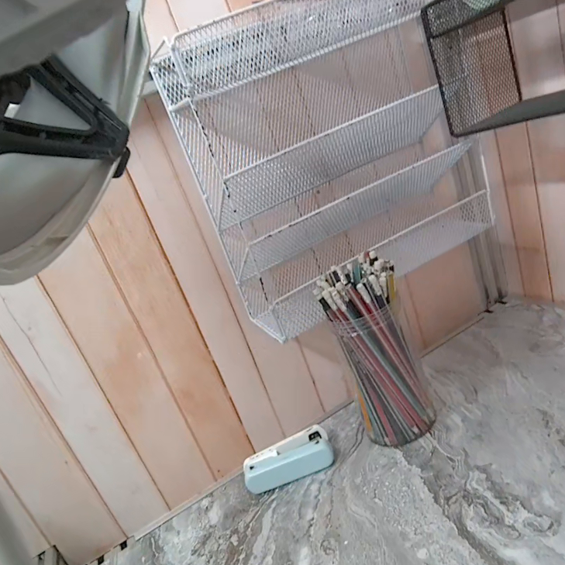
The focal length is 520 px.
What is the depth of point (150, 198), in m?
0.631
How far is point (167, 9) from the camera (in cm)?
59.7
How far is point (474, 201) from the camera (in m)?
0.648
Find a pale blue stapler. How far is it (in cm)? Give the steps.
Pixel: (301, 454)
Edges: (244, 476), (330, 443)
Size in the image = √((330 − 244)² + (476 − 443)²) = 92 px
Actual size ≈ 10.3 cm
Depth = focal length × actual size / size in the image = 520 × 10.3 / 92 = 58.2 cm
